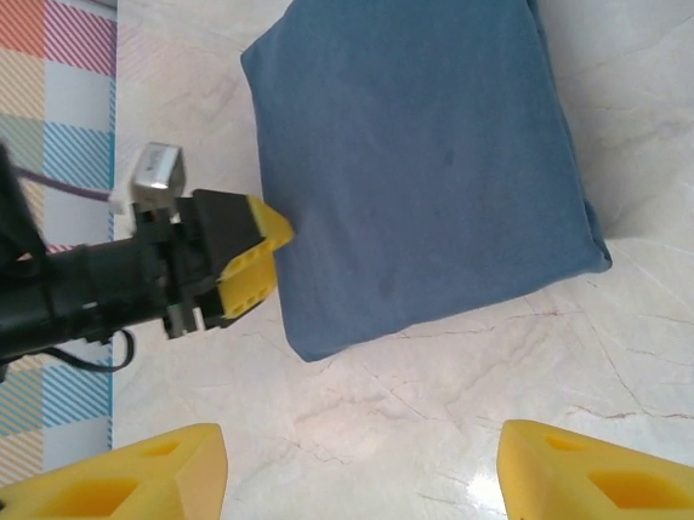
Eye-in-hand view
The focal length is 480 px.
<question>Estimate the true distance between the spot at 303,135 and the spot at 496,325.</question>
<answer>6.8 inches.</answer>
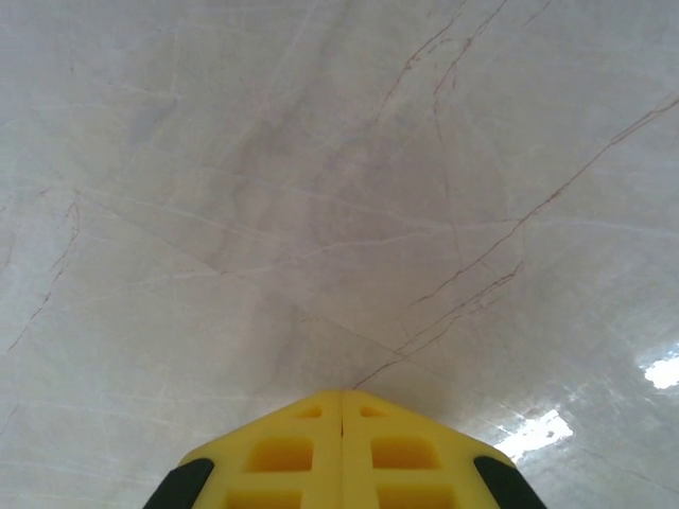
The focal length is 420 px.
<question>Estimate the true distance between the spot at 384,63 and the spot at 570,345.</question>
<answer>2.6 inches.</answer>
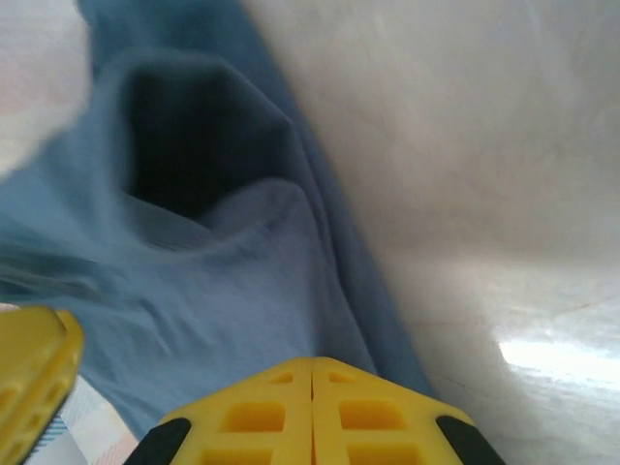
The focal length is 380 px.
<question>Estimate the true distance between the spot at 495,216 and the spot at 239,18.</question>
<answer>3.3 inches.</answer>
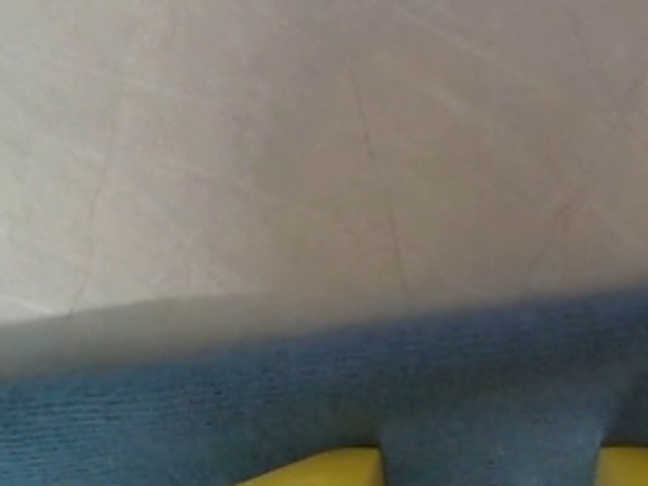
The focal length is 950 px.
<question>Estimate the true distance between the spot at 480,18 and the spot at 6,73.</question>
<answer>1.6 inches.</answer>
